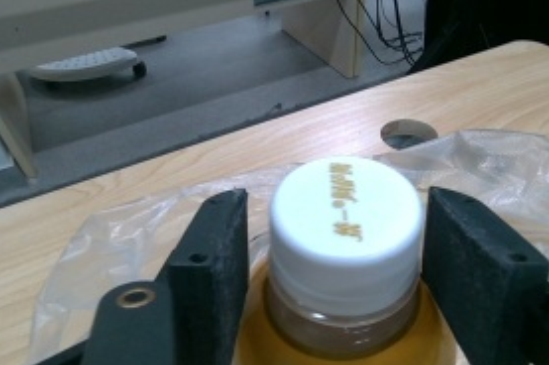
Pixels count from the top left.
- Width across the white cap seen at (345, 203), please. (in m) Tell me briefly.
- About 0.024 m, judging by the image.
- Report the point-to-point distance between the bottle seen at (345, 360) and the white cap seen at (345, 203). (in m) Answer in a sentence.
- I'd say 0.028 m.
